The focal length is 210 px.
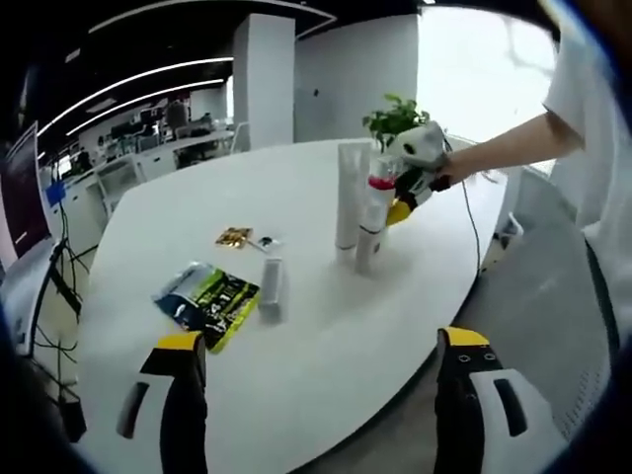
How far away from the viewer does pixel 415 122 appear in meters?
0.840

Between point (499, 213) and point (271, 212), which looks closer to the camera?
point (271, 212)

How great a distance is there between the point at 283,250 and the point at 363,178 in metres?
0.186

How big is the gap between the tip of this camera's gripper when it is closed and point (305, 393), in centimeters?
12.2

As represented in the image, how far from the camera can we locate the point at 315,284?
0.303m

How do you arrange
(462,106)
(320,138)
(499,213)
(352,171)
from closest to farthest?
(352,171), (499,213), (462,106), (320,138)

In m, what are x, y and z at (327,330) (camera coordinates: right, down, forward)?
(0.009, 0.115, 0.240)

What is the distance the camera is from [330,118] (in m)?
2.942

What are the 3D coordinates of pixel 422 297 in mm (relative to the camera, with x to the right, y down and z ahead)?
(153, 91, 279)

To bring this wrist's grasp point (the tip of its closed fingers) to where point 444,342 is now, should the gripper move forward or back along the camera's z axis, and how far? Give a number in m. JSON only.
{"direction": "back", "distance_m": 0.045}

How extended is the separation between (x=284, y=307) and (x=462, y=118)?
2539 mm

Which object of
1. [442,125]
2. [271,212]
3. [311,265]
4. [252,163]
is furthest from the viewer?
[442,125]

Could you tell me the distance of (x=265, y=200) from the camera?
532 millimetres

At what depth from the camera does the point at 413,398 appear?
15.9cm

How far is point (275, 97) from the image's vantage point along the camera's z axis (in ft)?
7.986

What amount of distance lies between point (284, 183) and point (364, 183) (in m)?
0.417

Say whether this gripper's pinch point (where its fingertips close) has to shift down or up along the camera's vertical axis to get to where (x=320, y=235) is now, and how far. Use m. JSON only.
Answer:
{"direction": "up", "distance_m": 0.053}

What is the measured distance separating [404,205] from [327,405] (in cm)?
29.5

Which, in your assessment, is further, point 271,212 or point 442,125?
point 442,125

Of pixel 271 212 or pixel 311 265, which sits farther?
pixel 271 212

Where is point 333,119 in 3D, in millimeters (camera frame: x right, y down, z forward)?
(201, -1835, 2919)

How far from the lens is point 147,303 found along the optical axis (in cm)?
23.8

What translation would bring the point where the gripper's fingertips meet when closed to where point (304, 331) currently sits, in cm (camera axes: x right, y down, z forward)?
(-1.7, 6.5, 11.3)

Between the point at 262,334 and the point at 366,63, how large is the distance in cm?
320.1

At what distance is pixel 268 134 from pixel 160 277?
9.515 ft

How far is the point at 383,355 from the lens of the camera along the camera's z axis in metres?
0.209

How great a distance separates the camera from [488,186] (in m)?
0.821
